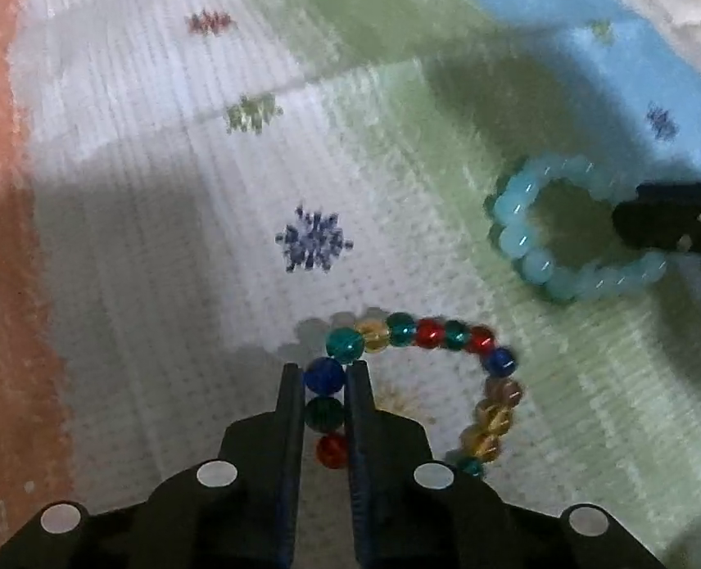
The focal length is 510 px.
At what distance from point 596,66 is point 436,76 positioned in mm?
93

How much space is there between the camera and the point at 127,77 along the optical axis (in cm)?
17.5

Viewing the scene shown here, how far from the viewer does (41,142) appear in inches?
6.29

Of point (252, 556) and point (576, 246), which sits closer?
point (252, 556)

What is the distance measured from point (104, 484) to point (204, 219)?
8.8 centimetres

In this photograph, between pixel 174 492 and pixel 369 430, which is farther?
pixel 369 430

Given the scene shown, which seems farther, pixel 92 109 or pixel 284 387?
pixel 92 109

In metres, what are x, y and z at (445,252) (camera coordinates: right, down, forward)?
(0.031, -0.010, 0.163)

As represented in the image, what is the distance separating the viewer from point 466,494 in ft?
0.247

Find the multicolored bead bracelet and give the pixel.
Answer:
(426, 334)

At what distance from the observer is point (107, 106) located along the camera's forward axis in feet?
0.554

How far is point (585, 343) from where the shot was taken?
15.8 cm

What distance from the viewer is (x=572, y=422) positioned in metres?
0.147

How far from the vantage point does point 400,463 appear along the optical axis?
0.086m

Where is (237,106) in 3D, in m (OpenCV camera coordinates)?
(-0.042, -0.066, 0.175)

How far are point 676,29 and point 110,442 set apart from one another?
14.39 inches

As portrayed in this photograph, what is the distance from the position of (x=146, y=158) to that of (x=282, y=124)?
50 mm

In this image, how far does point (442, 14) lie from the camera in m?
0.210
